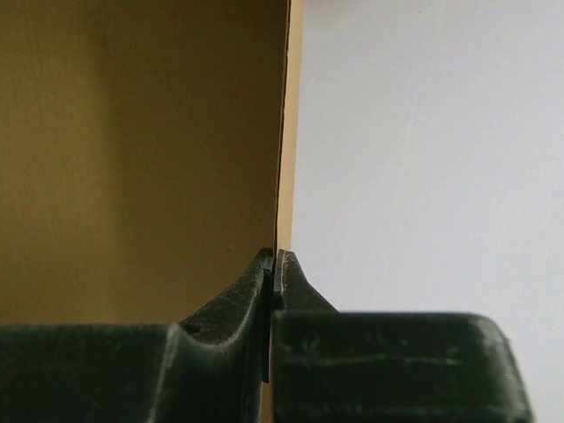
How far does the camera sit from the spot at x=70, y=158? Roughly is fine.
187 millimeters.
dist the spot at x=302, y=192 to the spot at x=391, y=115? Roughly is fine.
167 millimeters.
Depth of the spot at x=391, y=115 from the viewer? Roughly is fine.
510 millimeters.
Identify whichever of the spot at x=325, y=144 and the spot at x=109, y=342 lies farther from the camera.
The spot at x=325, y=144.
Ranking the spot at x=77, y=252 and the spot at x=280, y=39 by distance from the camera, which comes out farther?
The spot at x=77, y=252.
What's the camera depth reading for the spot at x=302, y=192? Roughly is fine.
573 millimeters.
